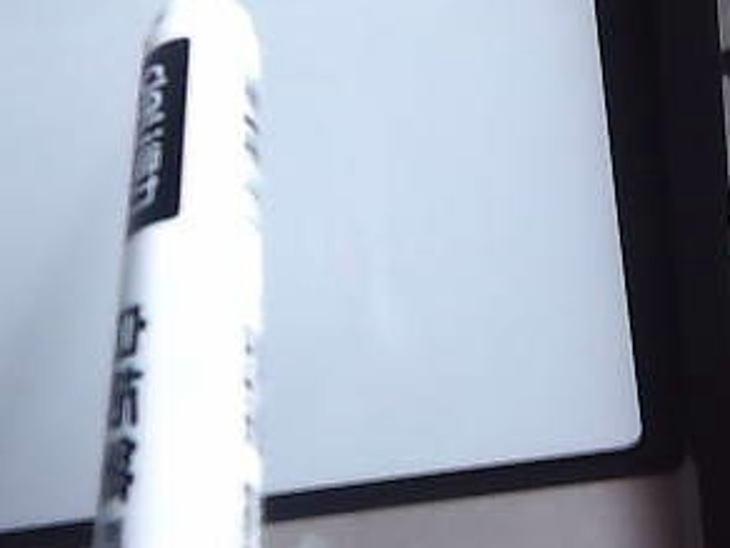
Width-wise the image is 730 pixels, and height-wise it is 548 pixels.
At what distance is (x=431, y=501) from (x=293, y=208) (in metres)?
0.15

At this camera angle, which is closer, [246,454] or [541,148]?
[246,454]

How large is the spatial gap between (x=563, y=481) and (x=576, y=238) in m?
0.12

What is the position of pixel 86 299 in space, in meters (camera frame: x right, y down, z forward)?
(-0.113, 0.010, 0.455)

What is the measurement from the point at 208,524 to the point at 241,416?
12 mm

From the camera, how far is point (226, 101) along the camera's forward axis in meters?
0.12

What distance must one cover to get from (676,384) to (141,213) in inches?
15.21

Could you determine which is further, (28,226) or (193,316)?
(28,226)

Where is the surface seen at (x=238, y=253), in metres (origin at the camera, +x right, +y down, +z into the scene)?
(-0.013, -0.002, 0.115)

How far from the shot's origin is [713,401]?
1.525 feet

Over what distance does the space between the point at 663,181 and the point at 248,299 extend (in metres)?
0.33

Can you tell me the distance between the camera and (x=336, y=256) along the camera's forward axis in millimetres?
447

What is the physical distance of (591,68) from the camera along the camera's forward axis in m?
0.41

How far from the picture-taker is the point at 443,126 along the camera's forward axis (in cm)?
42.0

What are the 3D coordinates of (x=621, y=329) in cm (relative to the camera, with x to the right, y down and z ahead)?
(10.2, 2.1, 46.5)

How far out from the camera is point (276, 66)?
0.41 metres

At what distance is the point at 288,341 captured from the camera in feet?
1.53

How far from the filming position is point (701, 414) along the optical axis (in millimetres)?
467

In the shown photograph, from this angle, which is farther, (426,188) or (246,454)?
(426,188)

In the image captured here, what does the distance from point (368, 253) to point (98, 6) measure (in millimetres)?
140

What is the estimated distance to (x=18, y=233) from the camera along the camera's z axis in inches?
17.31
